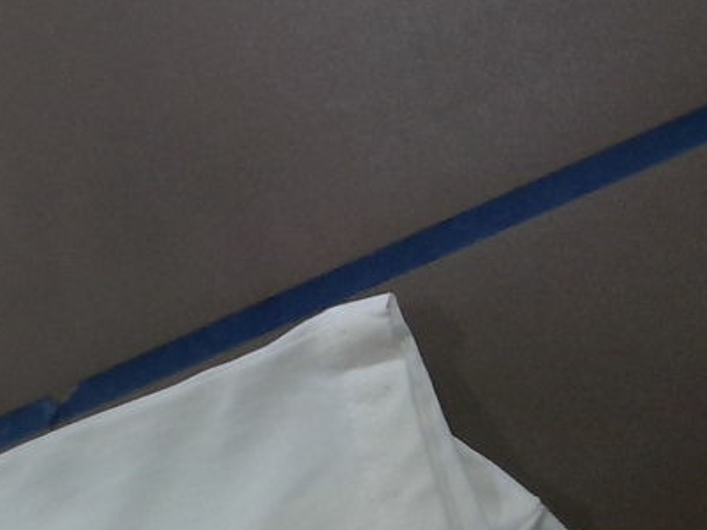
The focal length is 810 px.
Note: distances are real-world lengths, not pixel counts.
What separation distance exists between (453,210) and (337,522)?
96 mm

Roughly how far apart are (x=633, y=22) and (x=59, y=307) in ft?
0.65

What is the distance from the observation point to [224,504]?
226 millimetres

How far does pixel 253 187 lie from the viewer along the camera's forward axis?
0.26m

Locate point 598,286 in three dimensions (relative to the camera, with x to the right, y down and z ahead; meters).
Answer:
(0.069, 0.006, 0.236)

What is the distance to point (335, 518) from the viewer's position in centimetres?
21.7

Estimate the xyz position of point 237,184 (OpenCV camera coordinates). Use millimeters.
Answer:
(-37, -26, 259)

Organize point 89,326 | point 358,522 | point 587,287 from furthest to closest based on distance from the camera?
point 89,326 → point 587,287 → point 358,522

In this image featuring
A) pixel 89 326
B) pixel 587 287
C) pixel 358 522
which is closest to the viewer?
pixel 358 522

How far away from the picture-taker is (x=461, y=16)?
26.0 cm

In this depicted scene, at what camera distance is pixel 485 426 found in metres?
0.23

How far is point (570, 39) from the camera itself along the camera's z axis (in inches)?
9.94

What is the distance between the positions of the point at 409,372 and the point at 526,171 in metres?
0.07

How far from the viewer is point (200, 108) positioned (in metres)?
0.27

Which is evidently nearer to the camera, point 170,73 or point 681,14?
point 681,14

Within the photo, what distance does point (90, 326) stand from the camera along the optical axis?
0.843 ft

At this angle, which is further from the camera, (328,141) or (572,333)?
(328,141)

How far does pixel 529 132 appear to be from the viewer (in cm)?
24.8

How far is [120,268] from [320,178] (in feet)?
0.23

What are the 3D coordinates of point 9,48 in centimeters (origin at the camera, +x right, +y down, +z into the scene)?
(-12.3, -7.8, 28.4)

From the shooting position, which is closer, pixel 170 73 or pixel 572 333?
pixel 572 333

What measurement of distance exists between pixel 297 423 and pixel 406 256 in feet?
0.20

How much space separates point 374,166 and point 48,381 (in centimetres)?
12.5
